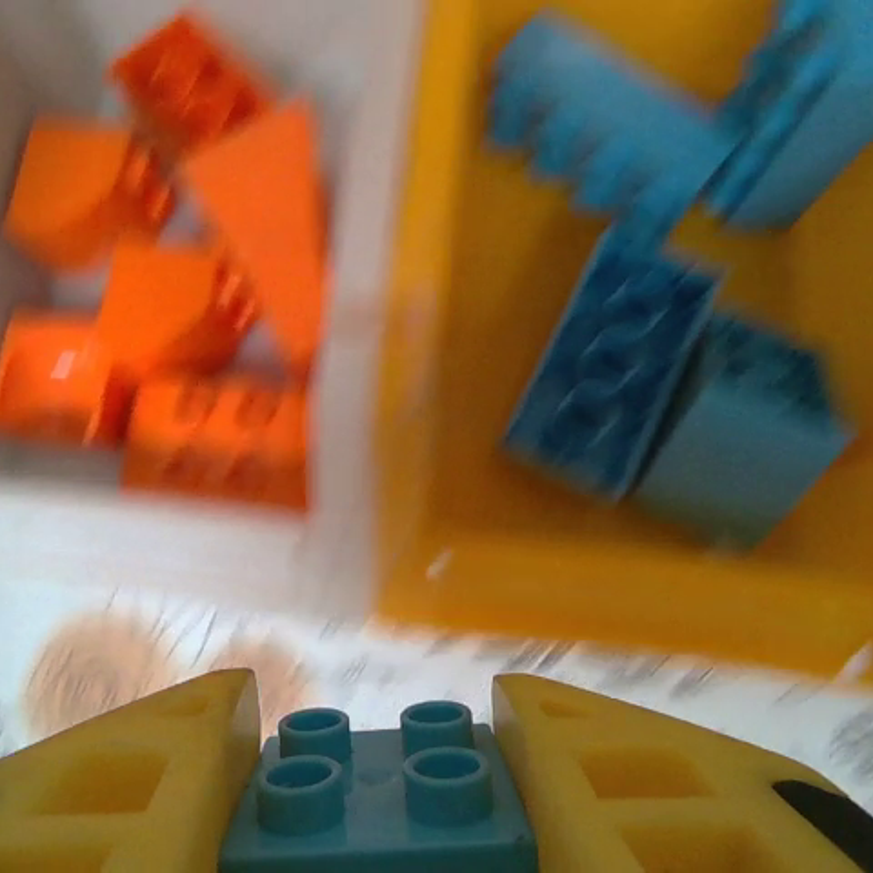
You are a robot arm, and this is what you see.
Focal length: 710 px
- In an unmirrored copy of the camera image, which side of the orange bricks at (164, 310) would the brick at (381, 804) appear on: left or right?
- right
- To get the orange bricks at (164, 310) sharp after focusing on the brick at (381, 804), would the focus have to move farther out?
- yes
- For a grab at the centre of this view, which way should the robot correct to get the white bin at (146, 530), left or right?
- left
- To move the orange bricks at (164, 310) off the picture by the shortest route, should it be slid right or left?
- left
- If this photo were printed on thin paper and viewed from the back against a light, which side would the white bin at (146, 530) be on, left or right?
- right
